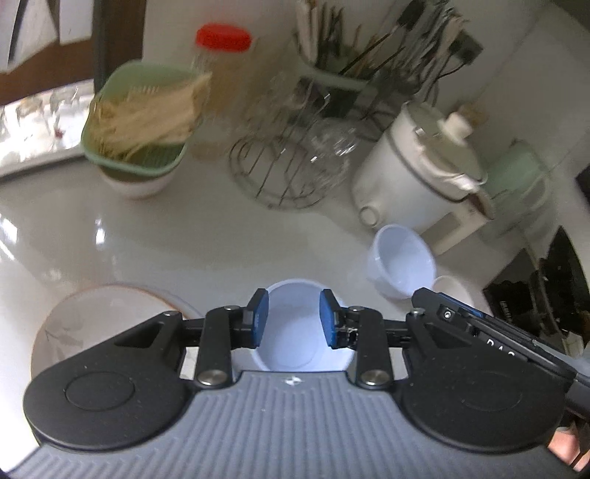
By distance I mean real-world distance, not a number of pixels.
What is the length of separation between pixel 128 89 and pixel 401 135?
0.361 meters

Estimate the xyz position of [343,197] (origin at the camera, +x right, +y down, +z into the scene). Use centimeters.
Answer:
(7.9, -6.2, 47.1)

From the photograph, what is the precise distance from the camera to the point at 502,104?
75.3 centimetres

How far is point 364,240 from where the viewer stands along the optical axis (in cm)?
43.7

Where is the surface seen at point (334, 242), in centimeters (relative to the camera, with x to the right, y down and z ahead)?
(5.5, 1.3, 41.0)

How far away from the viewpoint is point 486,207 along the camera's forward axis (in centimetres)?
58.7

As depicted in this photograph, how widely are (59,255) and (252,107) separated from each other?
1.081ft

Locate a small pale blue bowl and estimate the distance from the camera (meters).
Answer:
[295, 332], 0.314 meters

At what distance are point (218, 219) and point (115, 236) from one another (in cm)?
13.7

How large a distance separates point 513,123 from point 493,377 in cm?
110.9

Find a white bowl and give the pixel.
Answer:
(451, 289)

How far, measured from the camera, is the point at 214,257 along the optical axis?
0.328 metres

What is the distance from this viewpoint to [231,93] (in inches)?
14.41

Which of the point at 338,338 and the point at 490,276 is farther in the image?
the point at 490,276

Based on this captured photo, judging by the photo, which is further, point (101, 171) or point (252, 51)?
point (252, 51)

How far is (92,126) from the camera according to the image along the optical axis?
0.236m

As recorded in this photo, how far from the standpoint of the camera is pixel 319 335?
12.64 inches

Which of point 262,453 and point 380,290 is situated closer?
point 262,453

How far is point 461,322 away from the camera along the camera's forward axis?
0.530ft
